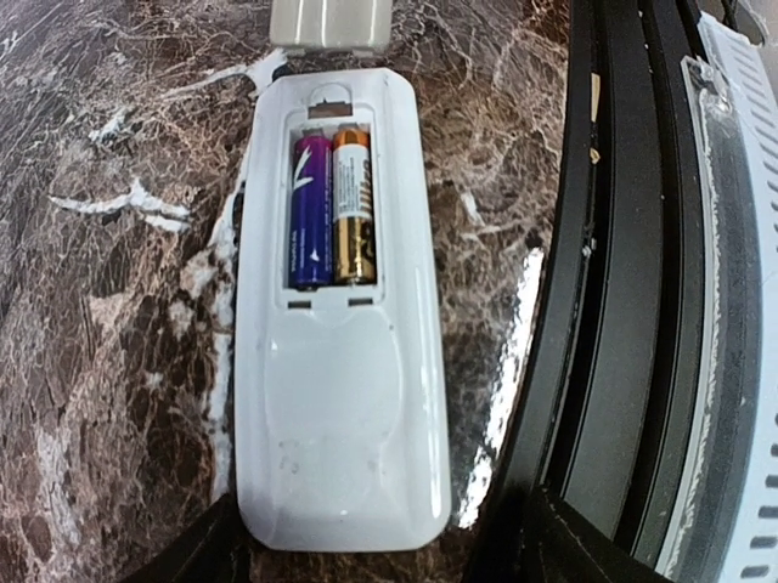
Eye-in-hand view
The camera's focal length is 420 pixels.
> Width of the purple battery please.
10 millimeters
